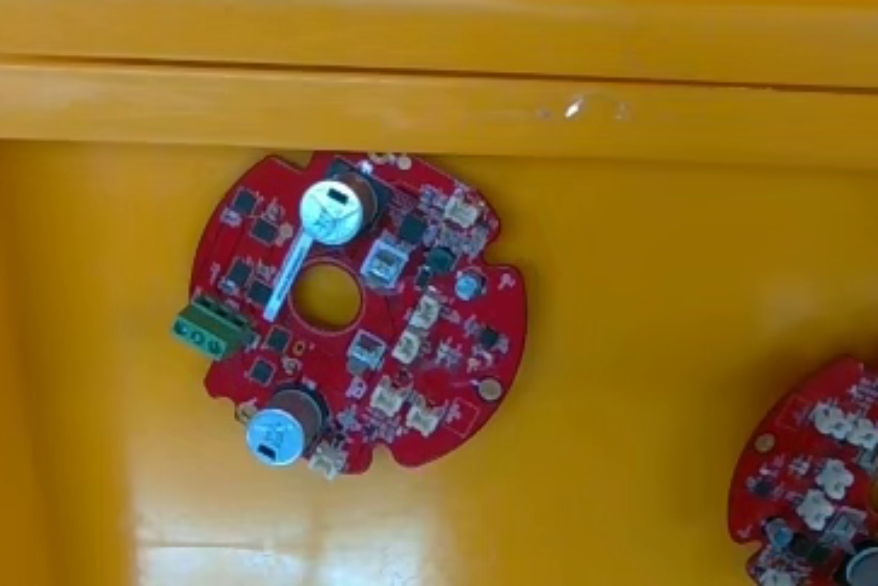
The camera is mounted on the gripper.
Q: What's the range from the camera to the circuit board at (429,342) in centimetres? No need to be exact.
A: 25 centimeters.
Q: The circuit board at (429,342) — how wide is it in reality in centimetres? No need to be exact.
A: 9 centimeters.
